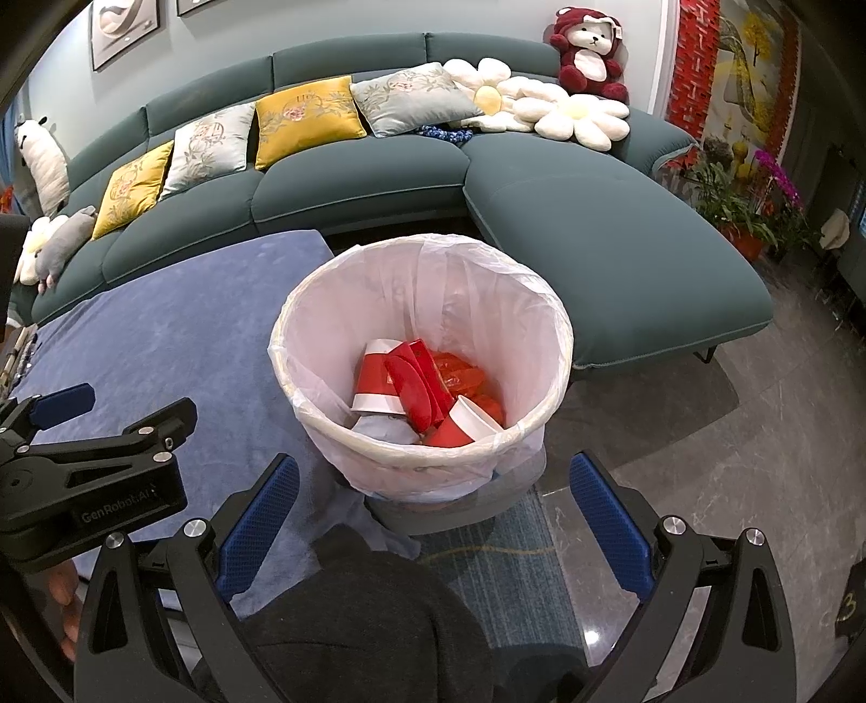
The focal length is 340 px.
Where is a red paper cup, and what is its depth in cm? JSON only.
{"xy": [374, 389], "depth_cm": 37.6}
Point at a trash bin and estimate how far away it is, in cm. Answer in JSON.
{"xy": [452, 291], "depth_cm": 37.9}
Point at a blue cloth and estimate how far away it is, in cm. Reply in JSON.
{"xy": [188, 328], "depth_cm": 40.2}
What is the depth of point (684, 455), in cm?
72.1
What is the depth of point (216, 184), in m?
0.912
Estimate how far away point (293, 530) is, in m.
0.245
